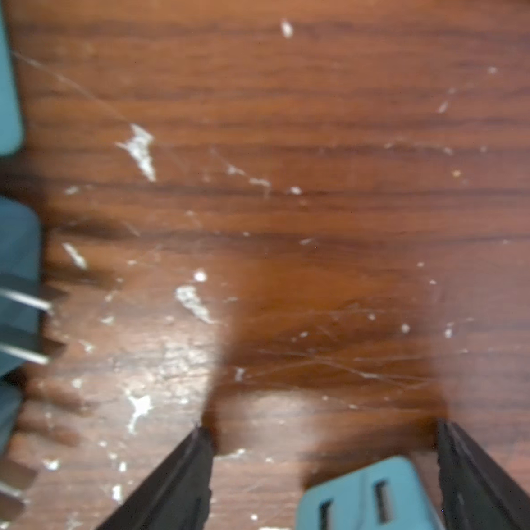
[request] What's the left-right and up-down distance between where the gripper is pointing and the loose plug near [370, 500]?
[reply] right 1.7 centimetres, down 0.9 centimetres
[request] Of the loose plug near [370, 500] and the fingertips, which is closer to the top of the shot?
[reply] the fingertips
